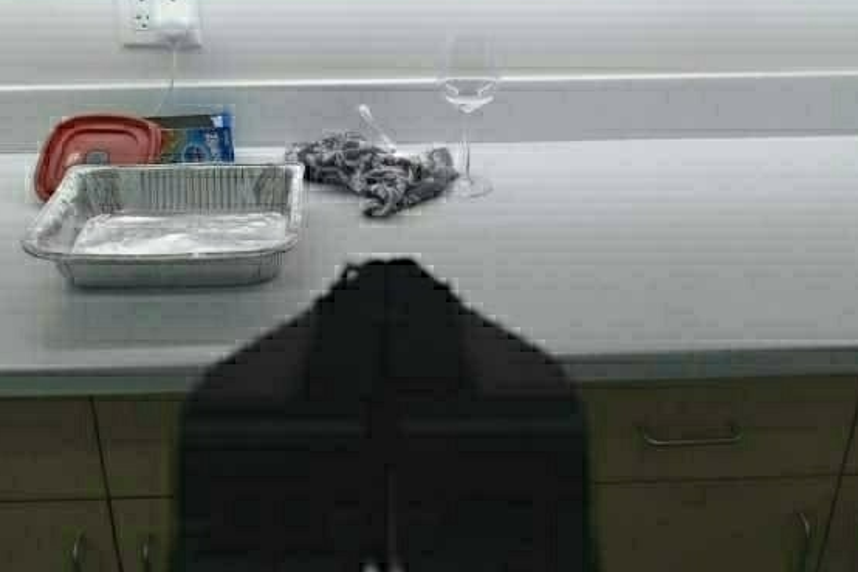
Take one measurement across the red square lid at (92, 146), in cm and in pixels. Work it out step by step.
Real span ≈ 14.8 cm
Opposite edges: (38, 165), (157, 124)
Apparent span = √((157 - 38)² + (165 - 124)²) = 126 px
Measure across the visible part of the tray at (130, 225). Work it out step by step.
Real span ≈ 27.4 cm
Opposite edges: (31, 225), (299, 225)
Apparent span = 299 - 31 = 268 px
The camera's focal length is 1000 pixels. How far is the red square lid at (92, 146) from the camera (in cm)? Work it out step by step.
Depth = focal length × real span / apparent span = 1000 × 14.8 / 126 = 117.5 cm
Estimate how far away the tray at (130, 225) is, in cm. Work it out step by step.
Depth = focal length × real span / apparent span = 1000 × 27.4 / 268 = 102.2 cm
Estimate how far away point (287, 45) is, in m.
1.290
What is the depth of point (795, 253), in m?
1.061
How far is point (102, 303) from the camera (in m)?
0.954
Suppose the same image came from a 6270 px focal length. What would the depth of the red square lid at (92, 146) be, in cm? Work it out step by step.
Depth = focal length × real span / apparent span = 6270 × 14.8 / 126 = 736.5 cm
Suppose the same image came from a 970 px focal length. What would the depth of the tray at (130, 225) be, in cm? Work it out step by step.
Depth = focal length × real span / apparent span = 970 × 27.4 / 268 = 99.2 cm
